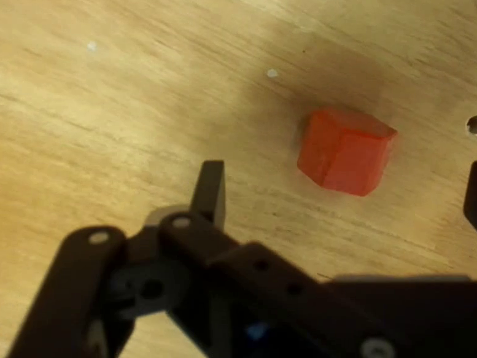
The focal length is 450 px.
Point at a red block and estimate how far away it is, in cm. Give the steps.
Pixel: (347, 155)
Edges: (302, 135), (386, 165)
Size in pixels = √((386 − 302)² + (165 − 135)²) = 89 px
Real size ≈ 3.8 cm
Depth = focal length × real size ÷ size in pixels = 450 × 3.8 ÷ 89 = 19.2 cm
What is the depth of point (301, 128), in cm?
21.9
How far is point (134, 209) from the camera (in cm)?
23.4
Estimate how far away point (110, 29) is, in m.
0.20
